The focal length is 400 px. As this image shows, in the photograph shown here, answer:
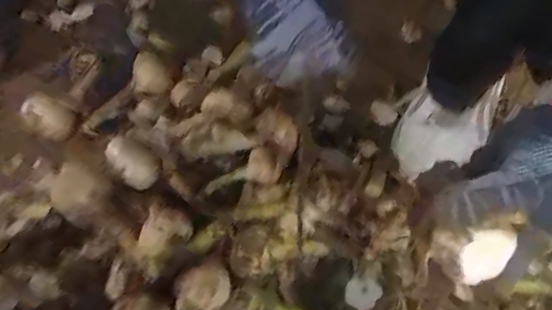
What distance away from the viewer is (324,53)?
0.864 feet

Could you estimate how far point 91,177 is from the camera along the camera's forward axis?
0.398m

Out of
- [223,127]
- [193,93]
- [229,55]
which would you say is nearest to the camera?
[223,127]

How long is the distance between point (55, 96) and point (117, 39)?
4.82 inches

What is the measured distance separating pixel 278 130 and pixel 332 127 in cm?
10.3

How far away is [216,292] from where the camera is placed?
0.369 metres

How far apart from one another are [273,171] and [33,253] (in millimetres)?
254

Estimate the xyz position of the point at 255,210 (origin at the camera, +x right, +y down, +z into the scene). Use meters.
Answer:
(-0.020, 0.057, 0.413)

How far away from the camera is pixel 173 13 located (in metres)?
0.587

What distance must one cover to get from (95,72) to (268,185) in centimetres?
29.0

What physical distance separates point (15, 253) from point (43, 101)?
0.576ft

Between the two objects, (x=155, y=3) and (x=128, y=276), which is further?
(x=155, y=3)

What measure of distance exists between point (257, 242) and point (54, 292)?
0.192 meters

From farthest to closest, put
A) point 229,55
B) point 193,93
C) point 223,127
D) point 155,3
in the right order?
point 155,3, point 229,55, point 193,93, point 223,127

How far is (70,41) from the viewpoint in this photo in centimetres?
55.6

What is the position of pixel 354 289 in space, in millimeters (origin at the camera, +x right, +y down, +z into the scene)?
(82, 141, 415)

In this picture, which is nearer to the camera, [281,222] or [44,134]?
[281,222]

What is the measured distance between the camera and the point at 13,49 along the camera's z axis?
0.537 metres

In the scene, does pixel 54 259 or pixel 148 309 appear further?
pixel 54 259

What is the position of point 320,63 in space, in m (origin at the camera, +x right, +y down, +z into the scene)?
(0.031, -0.062, 0.271)

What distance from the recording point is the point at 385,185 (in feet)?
1.428

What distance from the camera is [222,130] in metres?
0.403

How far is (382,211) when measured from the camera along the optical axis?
42.9 centimetres
